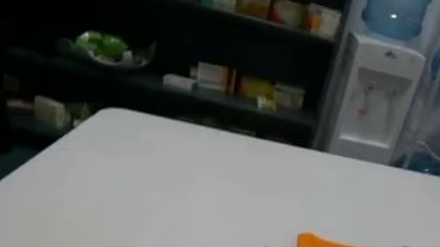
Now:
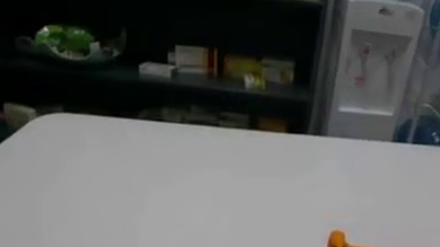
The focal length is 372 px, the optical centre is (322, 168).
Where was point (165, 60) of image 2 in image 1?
[187, 74]
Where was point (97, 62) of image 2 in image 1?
[126, 69]
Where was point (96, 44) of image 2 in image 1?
[128, 53]
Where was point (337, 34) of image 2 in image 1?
[346, 70]
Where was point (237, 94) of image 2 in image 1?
[249, 112]
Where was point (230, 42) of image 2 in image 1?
[248, 65]
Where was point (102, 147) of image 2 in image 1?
[150, 138]
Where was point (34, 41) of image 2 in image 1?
[74, 43]
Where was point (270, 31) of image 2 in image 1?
[286, 59]
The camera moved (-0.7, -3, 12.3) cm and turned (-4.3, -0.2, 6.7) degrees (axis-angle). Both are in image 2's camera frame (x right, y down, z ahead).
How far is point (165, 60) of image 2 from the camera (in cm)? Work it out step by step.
Same point in image 1: (187, 74)
Lens distortion: small
Without the rotation = (187, 74) rotated by (4.3, 0.2, -6.7) degrees = (174, 61)
Disparity in x = 174 - 165 = 9 px, too small to triangulate
Depth: about 170.2 cm
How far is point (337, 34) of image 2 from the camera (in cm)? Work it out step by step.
Same point in image 1: (346, 70)
Lens distortion: small
Without the rotation = (346, 70) rotated by (4.3, 0.2, -6.7) degrees = (334, 37)
Disparity in x = 334 - 337 = -3 px, too small to triangulate
Depth: about 145.5 cm
